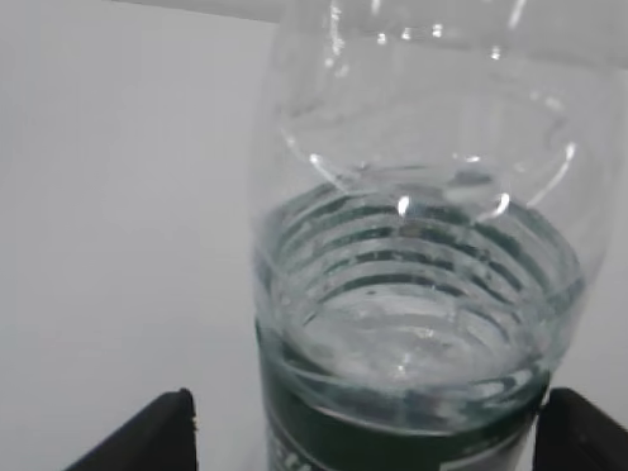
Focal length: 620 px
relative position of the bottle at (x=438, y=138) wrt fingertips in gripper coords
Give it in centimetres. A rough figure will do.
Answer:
right 5 cm, up 1 cm, forward 23 cm
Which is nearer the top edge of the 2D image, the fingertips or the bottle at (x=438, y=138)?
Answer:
the bottle at (x=438, y=138)
